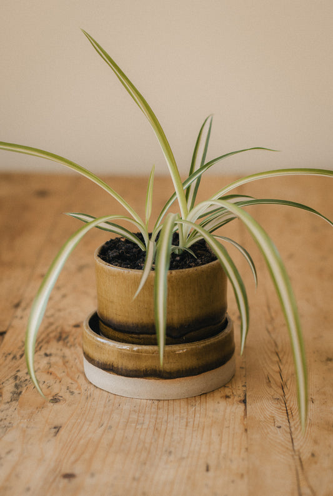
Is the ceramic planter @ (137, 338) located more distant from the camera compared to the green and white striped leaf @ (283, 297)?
yes
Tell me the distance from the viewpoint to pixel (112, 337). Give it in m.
0.742 metres
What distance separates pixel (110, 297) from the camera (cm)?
73.1 centimetres
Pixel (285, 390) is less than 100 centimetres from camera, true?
yes
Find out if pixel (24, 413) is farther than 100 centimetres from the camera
no
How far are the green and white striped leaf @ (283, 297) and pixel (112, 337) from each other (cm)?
20.1 centimetres
